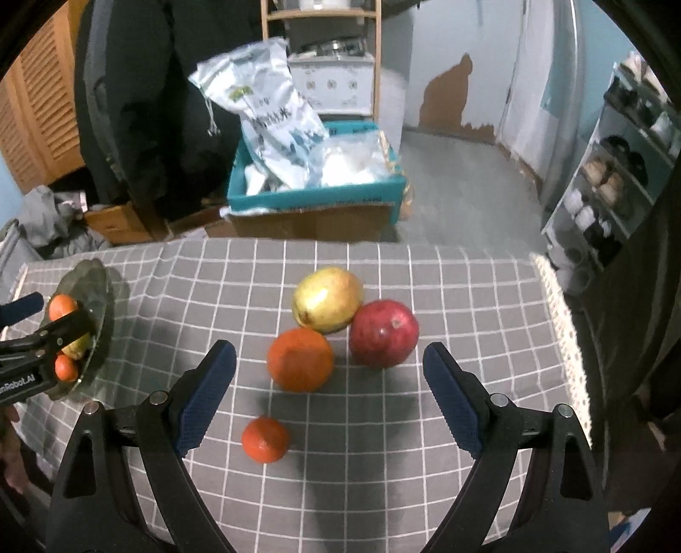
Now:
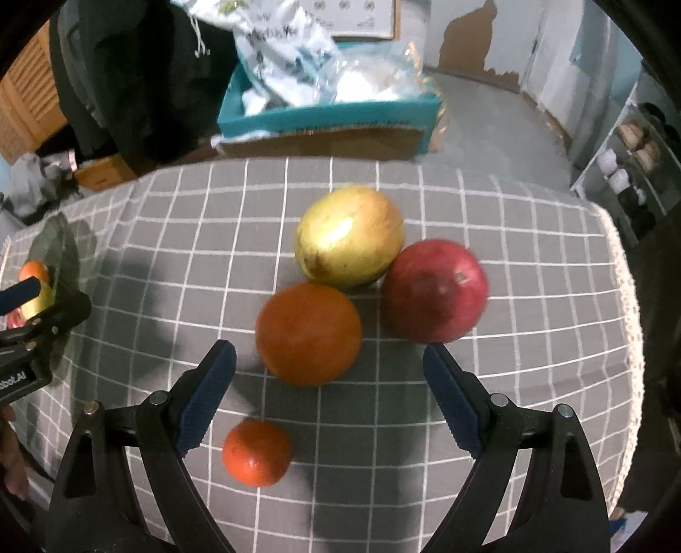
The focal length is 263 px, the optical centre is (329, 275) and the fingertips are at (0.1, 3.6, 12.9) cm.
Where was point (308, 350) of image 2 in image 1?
[300, 370]
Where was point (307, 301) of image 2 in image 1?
[300, 339]
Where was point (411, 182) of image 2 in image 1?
[372, 258]
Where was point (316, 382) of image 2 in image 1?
[306, 391]
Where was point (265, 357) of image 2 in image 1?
[274, 374]
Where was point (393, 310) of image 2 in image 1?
[354, 346]
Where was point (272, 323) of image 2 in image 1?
[277, 353]
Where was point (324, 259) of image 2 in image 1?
[311, 314]
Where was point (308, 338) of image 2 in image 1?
[300, 362]
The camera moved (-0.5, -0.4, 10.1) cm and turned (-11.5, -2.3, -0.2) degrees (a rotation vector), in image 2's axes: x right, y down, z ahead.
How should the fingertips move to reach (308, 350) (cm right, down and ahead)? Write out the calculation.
Same point in image 1: (300, 370)
Lens distortion: too large to triangulate
Depth by eye ≈ 13.5 cm
Right of the camera ≈ -1.1 cm
Down from the camera ≈ 4.0 cm
Offset = (right, down, depth) - fingertips = (-1.1, 4.0, 13.5) - (0.1, 3.6, 12.9) = (-1.2, 0.4, 0.6) cm
Between the fingers? yes
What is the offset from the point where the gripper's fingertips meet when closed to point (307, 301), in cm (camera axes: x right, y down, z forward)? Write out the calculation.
Same point in image 1: (300, 339)
Lens distortion: too large to triangulate
Depth by eye ≈ 14.7 cm
Right of the camera = (x - centre x) × depth / focal length = (307 - 329) × 14.7 / 263 = -1.2 cm
Down from the camera = (y - centre y) × depth / focal length = (301 - 275) × 14.7 / 263 = 1.5 cm
Offset = (right, down, depth) - fingertips = (-1.2, 1.5, 14.7) - (0.1, 3.6, 12.9) = (-1.3, -2.1, 1.8) cm
Between the fingers? no
